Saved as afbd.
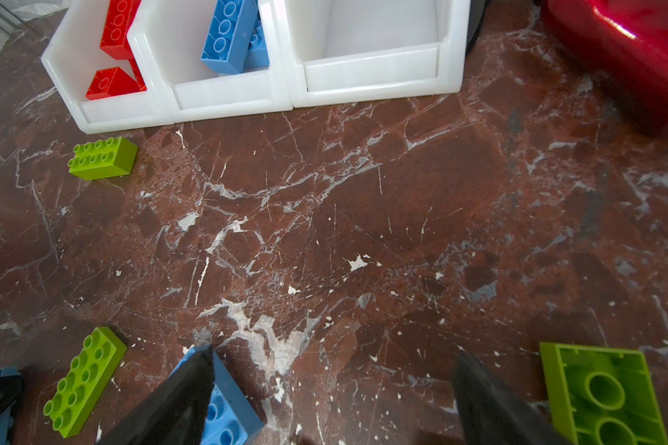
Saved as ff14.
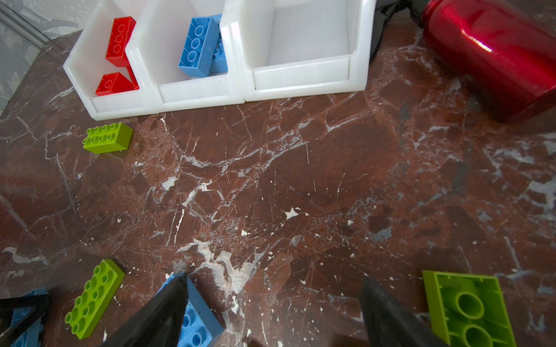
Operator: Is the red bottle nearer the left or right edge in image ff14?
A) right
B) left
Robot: A) right
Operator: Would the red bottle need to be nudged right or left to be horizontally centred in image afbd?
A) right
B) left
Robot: B) left
